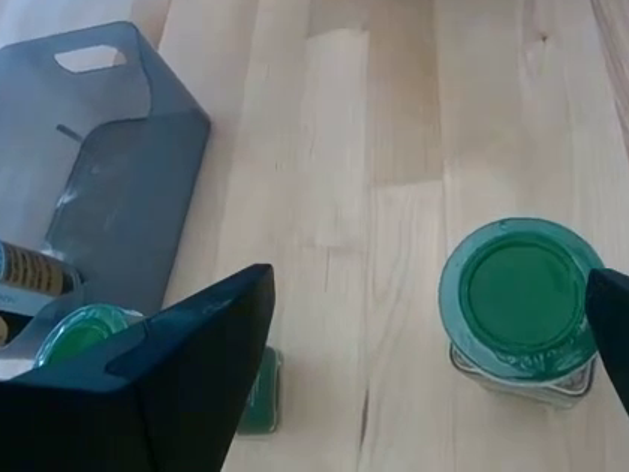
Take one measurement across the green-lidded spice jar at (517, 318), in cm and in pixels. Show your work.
Real size ≈ 4.6 cm
Endpoints: (513, 391), (524, 220)
Apparent size = √((524 − 513)² + (391 − 220)²) = 171 px
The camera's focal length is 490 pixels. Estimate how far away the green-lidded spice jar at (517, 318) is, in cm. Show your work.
Distance from the camera = focal length × real size / apparent size = 490 × 4.6 / 171 = 13.2 cm
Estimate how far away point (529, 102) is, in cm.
27.3
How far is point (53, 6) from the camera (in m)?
0.484
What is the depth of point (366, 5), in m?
0.346
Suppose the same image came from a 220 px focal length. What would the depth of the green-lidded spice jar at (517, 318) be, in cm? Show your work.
Distance from the camera = focal length × real size / apparent size = 220 × 4.6 / 171 = 5.9 cm
